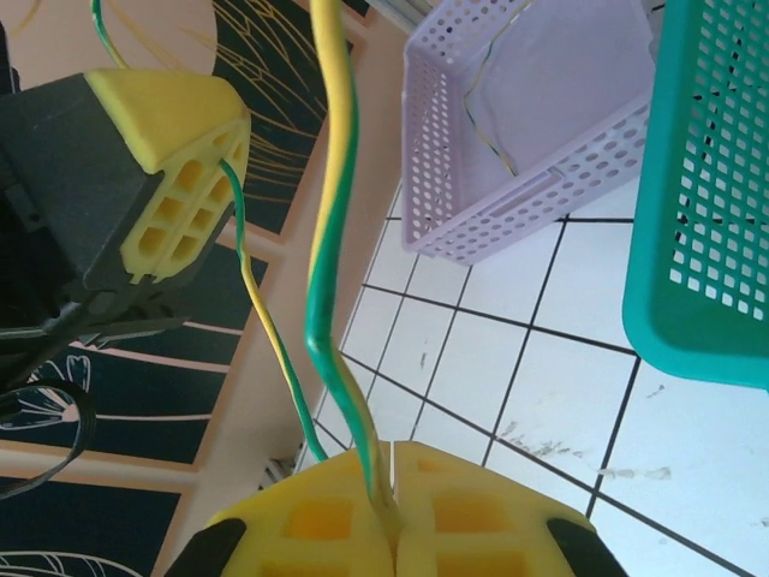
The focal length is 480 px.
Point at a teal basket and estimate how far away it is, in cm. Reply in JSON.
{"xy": [695, 313], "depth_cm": 24.0}
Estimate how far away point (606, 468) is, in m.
0.323
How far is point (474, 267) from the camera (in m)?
0.497
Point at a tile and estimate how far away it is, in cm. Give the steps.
Location: (474, 373)
Edge pixels: (460, 414), (492, 320)
Span in pixels = sqrt((492 - 460)**2 + (414 - 320)**2) = 99 px
Actual span ~ 9.4 cm
Distance from the camera = focal length * actual span / span in pixels = 480 * 9.4 / 99 = 45.6 cm
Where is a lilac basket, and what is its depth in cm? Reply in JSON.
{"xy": [559, 101], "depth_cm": 46.5}
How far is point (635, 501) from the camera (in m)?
0.302
